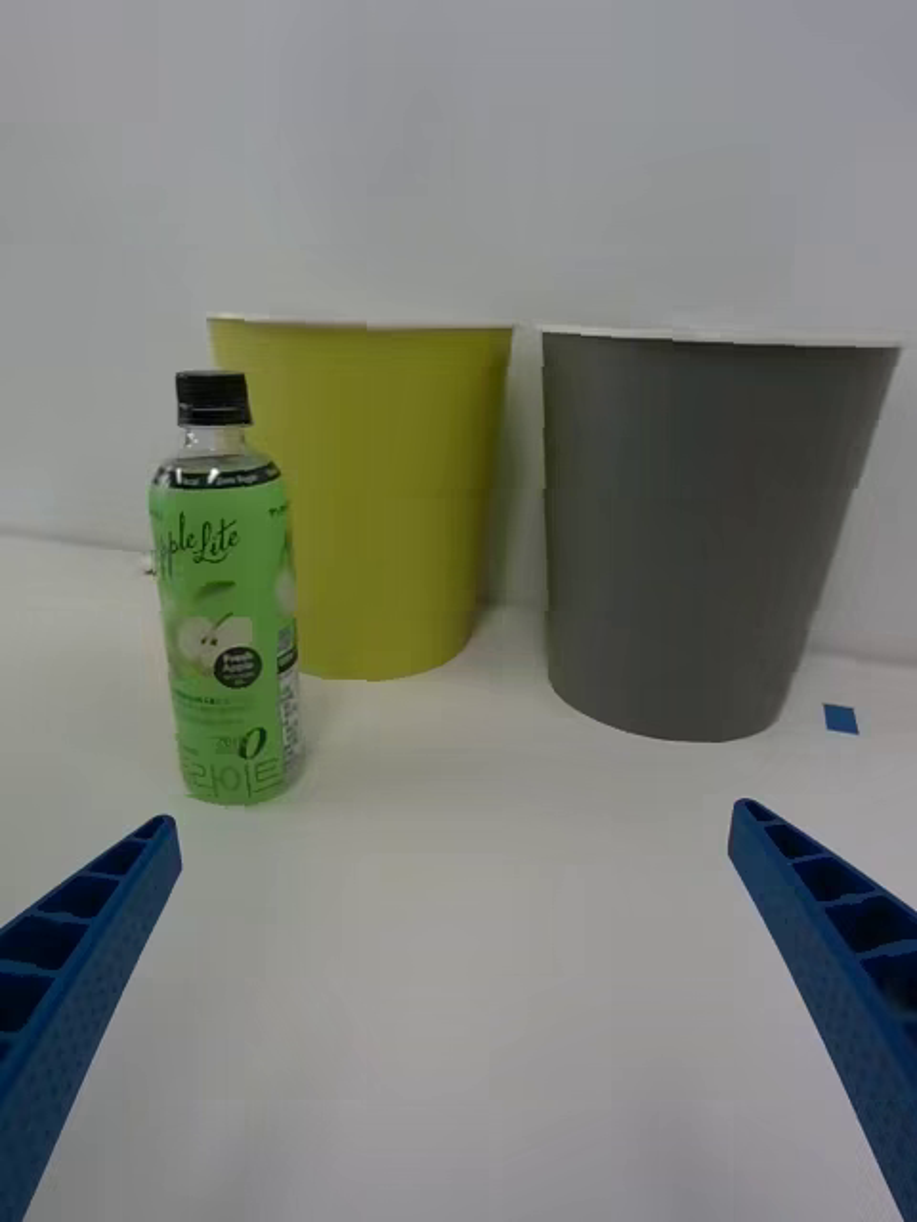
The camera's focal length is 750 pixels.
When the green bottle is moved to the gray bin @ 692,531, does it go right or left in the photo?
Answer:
right
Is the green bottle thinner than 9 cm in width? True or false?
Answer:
True.
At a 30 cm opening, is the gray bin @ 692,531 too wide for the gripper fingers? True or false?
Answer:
False.
